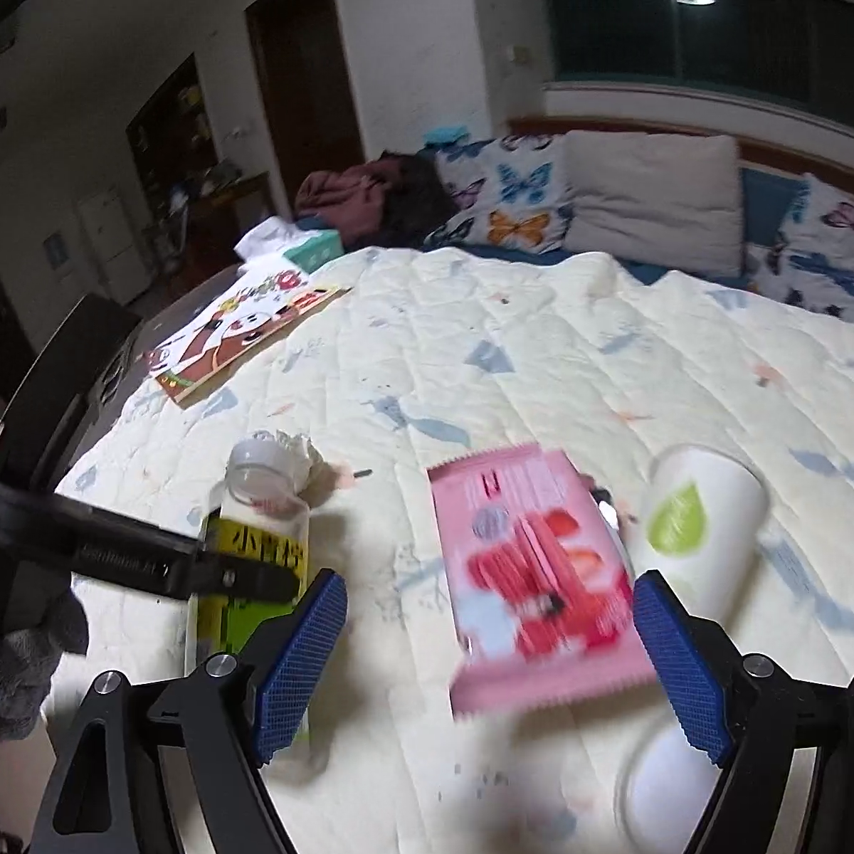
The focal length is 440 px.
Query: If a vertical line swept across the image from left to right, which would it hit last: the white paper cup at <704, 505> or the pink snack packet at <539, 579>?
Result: the white paper cup
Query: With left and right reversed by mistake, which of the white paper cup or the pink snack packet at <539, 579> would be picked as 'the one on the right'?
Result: the pink snack packet
